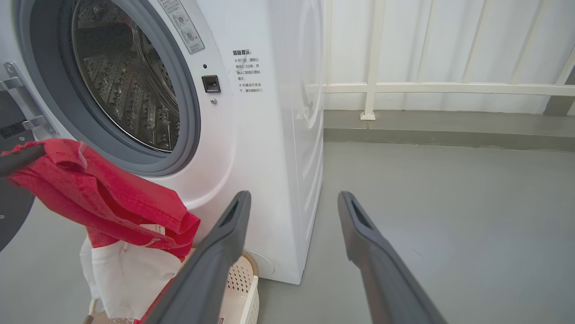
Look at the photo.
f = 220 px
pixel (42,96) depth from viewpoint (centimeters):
37
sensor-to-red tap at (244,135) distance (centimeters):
No red tap in view.
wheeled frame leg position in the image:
Not in this picture.
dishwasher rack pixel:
No dishwasher rack in view.
